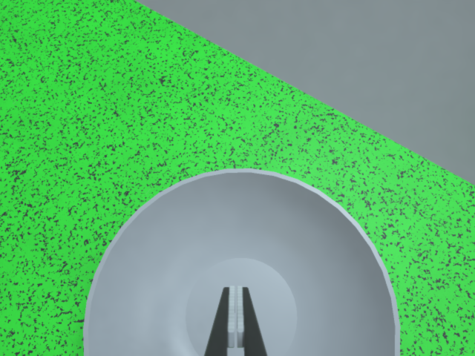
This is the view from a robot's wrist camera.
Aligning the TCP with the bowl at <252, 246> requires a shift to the right.
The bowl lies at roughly 28.5 cm from the camera.
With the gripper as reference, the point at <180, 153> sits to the left.
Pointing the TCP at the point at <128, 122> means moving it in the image up.
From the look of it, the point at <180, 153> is 31.9 cm from the camera.
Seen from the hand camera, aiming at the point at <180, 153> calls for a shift up.
